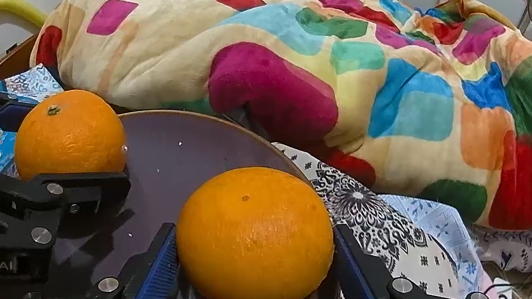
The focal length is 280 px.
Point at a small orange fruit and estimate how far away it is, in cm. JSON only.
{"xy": [255, 229], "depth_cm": 9.2}
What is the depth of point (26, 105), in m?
0.128
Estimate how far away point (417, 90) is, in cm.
33.4
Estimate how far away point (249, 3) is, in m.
0.442
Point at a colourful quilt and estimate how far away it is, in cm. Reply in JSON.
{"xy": [439, 104], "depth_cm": 31.8}
